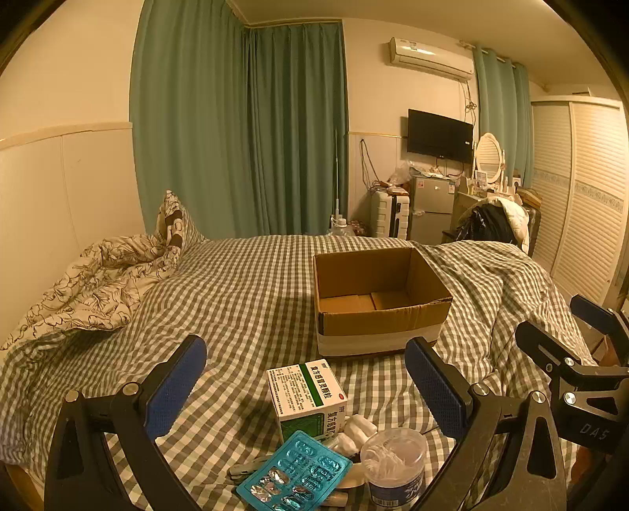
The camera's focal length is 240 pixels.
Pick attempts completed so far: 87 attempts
1. Would you say the teal blister pack seen at 295,477 is behind the small fridge seen at 432,208, depth-wise, from the camera's view?
No.
2. How far from the spot at 137,102 is the teal blister pack seen at 295,477? I need it in centimetres.
116.1
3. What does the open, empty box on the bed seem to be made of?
Brown cardboard
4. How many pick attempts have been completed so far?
87 attempts
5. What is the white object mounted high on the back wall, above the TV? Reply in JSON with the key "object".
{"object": "air conditioner"}
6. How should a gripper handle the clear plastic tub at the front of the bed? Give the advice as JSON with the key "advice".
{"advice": "Grip it gently around the sides and keep it upright so the plastic isn't crushed and nothing spills out."}
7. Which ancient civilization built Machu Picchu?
The Inca
